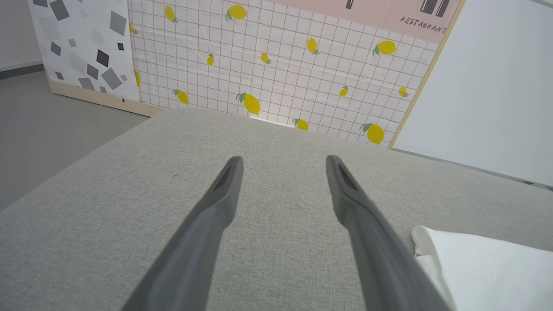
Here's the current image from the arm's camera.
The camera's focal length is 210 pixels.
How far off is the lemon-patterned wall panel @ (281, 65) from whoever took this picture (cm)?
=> 89.1 centimeters.
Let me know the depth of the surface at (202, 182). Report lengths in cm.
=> 29.2 centimeters.
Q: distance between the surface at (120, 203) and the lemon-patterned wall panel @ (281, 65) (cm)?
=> 79.4 centimeters.
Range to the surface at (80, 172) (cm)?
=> 27.9 centimeters.
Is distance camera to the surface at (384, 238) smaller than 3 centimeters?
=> Nope.
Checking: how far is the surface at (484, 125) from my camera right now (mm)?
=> 1035 millimeters.
